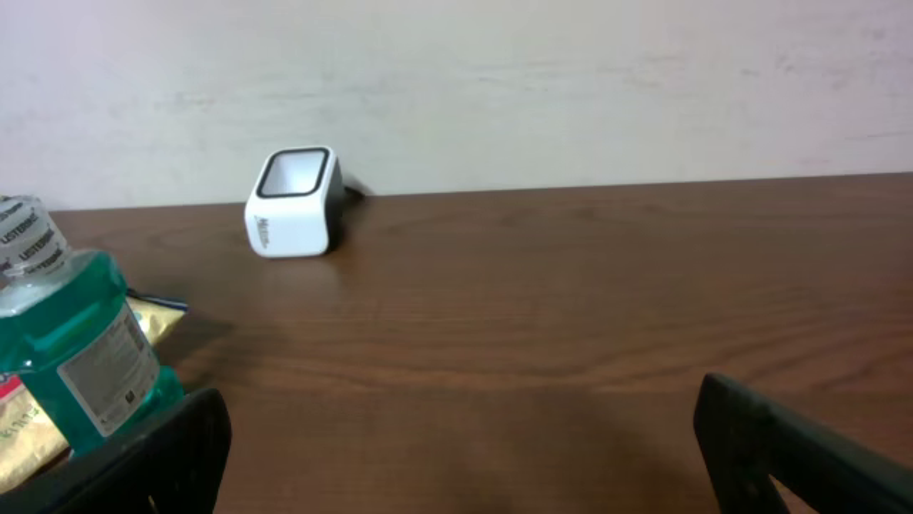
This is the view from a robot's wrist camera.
the white label at <109, 376> side relative to gripper (left/right): left
the bottle side relative to gripper (left/right): left
forward gap from fingertips along the approach axis to the white label at <109, 376>: 135 mm
